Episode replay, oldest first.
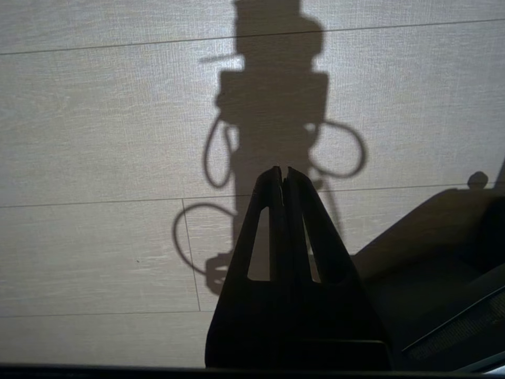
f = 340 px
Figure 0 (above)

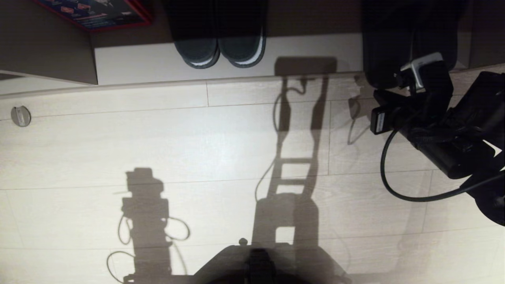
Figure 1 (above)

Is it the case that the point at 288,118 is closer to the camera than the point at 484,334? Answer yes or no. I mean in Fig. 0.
No
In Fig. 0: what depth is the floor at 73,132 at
43.3 cm
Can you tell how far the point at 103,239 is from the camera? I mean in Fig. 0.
49.2 cm
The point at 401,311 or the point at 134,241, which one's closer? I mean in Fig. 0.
The point at 401,311
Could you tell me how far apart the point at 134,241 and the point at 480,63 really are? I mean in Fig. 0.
49.5 cm
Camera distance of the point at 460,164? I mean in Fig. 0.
43.9 cm
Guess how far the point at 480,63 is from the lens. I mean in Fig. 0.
39.4 cm
